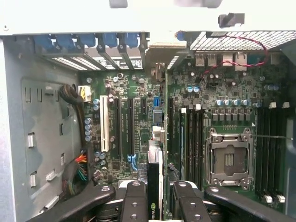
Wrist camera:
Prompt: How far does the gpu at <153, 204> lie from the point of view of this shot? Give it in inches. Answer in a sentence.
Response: From the lens, the gpu at <153, 204> is about 4.7 inches away.

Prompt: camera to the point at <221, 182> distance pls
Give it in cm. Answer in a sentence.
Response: The estimated depth of the point at <221, 182> from the camera is 29.1 centimetres.

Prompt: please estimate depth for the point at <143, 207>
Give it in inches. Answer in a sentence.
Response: Measured from the camera, the point at <143, 207> is 3.2 inches away.

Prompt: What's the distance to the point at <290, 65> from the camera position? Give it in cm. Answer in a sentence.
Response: The point at <290, 65> lies at roughly 27.2 centimetres from the camera.

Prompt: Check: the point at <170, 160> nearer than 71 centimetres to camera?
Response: Yes.

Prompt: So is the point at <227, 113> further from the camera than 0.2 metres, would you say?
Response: Yes.

